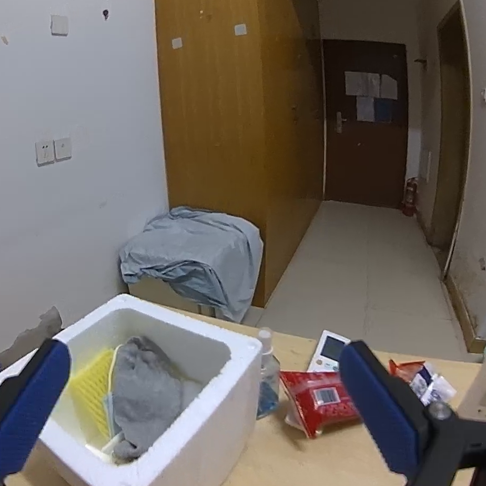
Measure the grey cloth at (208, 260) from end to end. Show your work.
True span ≈ 64.2 cm
Edge pixels: (138, 234), (257, 278)
Span in pixels = √((257 − 138)² + (278 − 234)²) = 127 px
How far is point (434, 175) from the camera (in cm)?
239.1
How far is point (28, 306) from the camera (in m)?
1.096
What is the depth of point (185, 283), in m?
1.369
